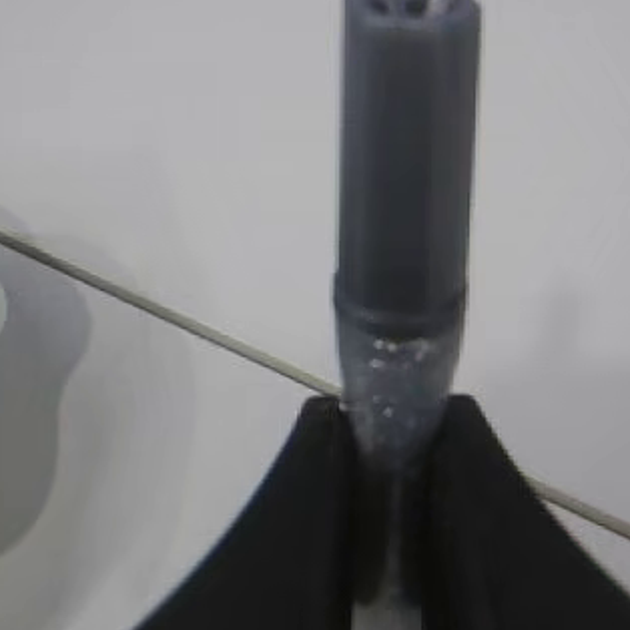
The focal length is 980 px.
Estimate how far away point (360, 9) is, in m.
0.083
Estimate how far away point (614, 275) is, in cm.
36.6
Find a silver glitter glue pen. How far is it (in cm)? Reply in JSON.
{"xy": [410, 101], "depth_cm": 8.4}
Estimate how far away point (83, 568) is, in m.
0.303
